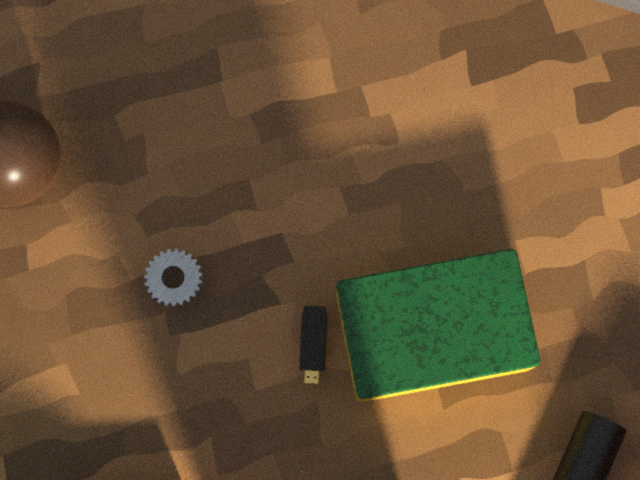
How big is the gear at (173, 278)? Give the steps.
Actual span: about 3.0 cm
Edge pixels: (154, 299), (193, 259)
Span in pixels = sqrt((193 - 154)^2 + (299 - 259)^2) = 56 px
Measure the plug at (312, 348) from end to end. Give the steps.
Actual span: about 4.1 cm
Edge pixels: (311, 383), (314, 306)
Span in pixels = sqrt((314 - 311)^2 + (383 - 306)^2) = 77 px
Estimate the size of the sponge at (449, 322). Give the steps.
Actual span: about 9.5 cm
Edge pixels: (345, 342), (528, 307)
Span in pixels = sqrt((528 - 345)^2 + (342 - 307)^2) = 186 px
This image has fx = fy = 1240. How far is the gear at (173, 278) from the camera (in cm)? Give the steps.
Depth = focal length * actual span / span in pixels = 1240 * 3.0 / 56 = 66.4 cm
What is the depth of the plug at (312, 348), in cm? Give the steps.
Depth = focal length * actual span / span in pixels = 1240 * 4.1 / 77 = 66.0 cm
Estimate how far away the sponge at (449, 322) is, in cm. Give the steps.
Depth = focal length * actual span / span in pixels = 1240 * 9.5 / 186 = 63.3 cm
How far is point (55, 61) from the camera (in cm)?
69.2
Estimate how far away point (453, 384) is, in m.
0.653
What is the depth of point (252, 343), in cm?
66.3
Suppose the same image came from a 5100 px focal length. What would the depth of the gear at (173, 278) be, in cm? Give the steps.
Depth = focal length * actual span / span in pixels = 5100 * 3.0 / 56 = 273.2 cm
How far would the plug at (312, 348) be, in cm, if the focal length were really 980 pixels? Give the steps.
Depth = focal length * actual span / span in pixels = 980 * 4.1 / 77 = 52.2 cm
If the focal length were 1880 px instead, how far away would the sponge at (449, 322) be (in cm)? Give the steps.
Depth = focal length * actual span / span in pixels = 1880 * 9.5 / 186 = 96.0 cm
